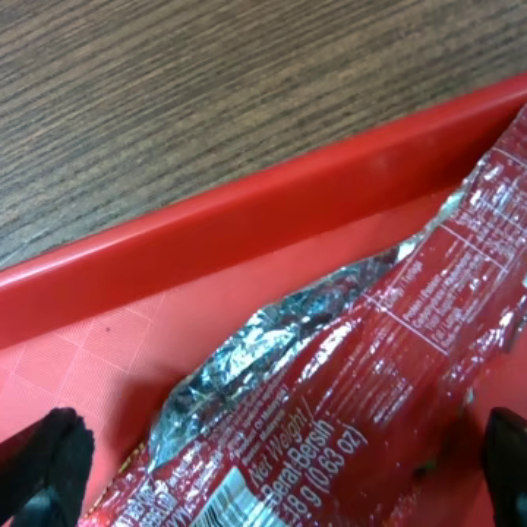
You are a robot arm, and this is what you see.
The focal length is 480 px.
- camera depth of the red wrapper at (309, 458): 4 inches
